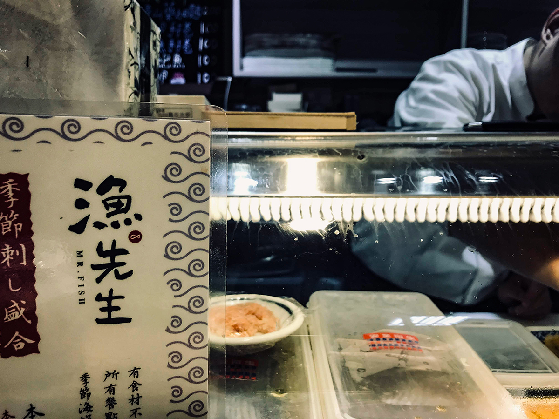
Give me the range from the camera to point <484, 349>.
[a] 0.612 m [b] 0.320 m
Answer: [a]
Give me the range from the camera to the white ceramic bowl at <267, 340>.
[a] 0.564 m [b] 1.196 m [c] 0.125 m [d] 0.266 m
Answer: [a]
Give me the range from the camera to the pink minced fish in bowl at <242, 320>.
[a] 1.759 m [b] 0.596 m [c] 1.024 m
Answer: [b]
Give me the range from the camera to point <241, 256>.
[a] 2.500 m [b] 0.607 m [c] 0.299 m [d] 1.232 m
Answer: [b]
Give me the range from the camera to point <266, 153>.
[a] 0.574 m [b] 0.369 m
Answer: [a]
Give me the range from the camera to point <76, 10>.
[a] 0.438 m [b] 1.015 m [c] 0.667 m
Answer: [a]
